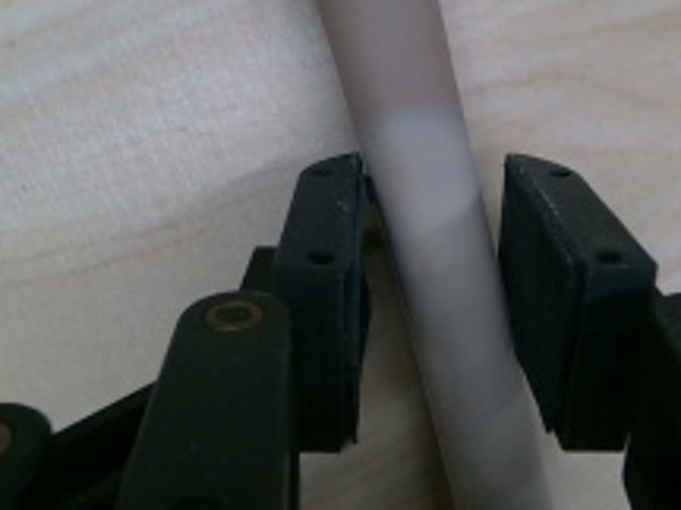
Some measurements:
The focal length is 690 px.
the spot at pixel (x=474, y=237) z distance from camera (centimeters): 9
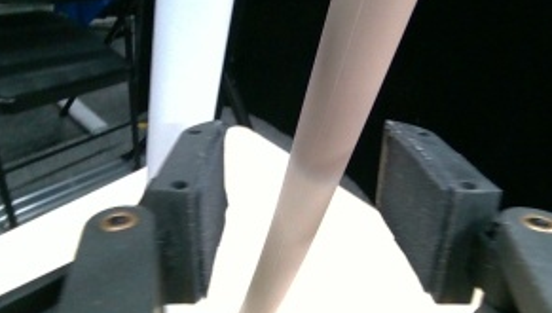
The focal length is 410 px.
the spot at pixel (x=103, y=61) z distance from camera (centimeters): 115
